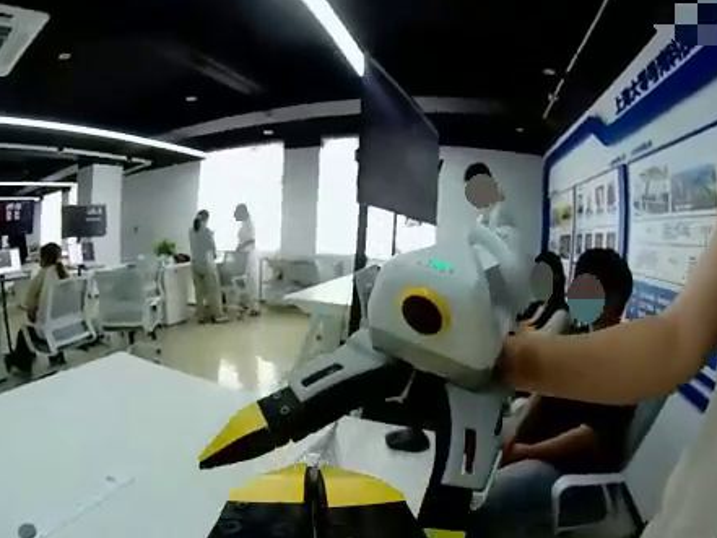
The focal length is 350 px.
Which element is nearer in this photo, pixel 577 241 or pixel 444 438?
pixel 444 438

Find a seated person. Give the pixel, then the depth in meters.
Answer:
(579, 410), 0.872 meters

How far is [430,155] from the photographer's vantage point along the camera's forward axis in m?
1.118

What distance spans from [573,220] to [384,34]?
2442 millimetres

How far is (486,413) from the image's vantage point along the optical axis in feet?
0.536

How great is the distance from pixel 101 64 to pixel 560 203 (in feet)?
16.390

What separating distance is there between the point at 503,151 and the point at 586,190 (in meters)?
1.967

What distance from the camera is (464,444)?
5.93 inches

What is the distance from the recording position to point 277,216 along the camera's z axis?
5.239 metres

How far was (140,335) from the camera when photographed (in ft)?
10.324

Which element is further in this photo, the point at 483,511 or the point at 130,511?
the point at 483,511

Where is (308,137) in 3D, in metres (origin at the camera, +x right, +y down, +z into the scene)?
(-0.738, -2.083, 5.103)

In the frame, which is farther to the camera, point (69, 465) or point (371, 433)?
point (371, 433)

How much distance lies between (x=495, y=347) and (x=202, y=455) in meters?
0.167

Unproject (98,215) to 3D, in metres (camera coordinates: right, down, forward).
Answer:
(-2.704, -0.656, 2.854)

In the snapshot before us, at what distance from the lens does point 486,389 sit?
17.4cm

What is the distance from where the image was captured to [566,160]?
315.2cm

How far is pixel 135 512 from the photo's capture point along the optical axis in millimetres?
362
